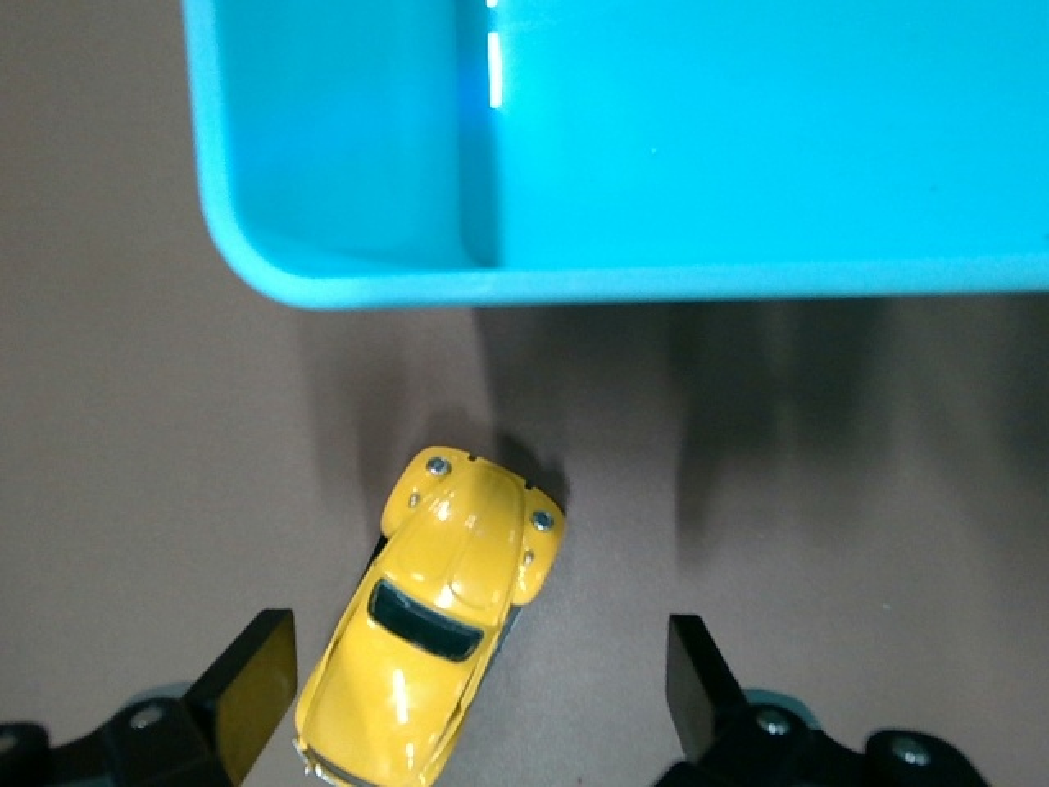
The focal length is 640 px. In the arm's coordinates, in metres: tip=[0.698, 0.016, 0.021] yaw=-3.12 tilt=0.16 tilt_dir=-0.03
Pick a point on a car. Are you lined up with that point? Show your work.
Car: pixel (435, 636)
Where the gripper would land: (486, 627)
Gap right in the picture ≈ -0.013 m
Gap up in the picture ≈ -0.001 m
Picture right, in the arm's axes = (cos(yaw), sin(yaw)) = (cos(-3.12), sin(-3.12)) = (-1.000, -0.022)
Picture up, in the arm's axes = (-sin(yaw), cos(yaw)) = (0.022, -1.000)
Move = gap right × picture right + gap up × picture up = -0.013 × (-1.000, -0.022) + (-0.001) × (0.022, -1.000) = (0.013, 0.001) m
Goal = tip + move = (0.698, 0.016) + (0.013, 0.001) = (0.711, 0.017) m
Distance to move = √(0.013² + 0.001²) = 0.013 m
Lined up (within 0.02 m)? 0.013 < 0.02, so yes
